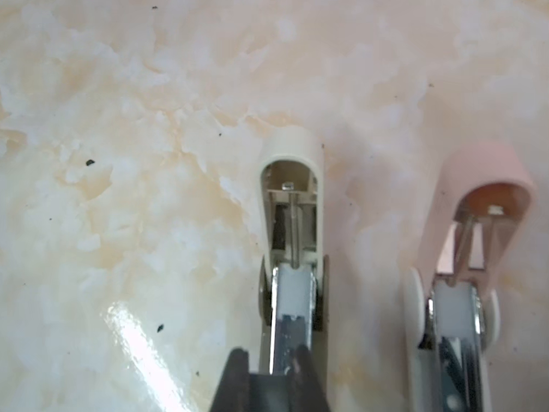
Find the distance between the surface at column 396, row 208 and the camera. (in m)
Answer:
0.172 metres
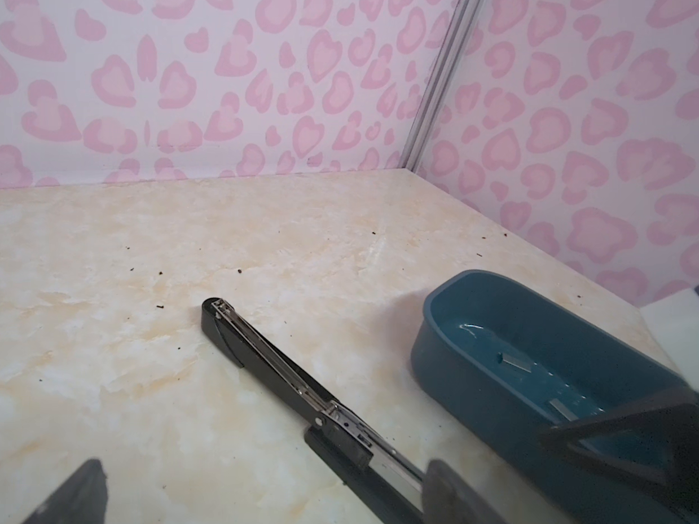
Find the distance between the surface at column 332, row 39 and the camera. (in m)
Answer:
0.662 metres
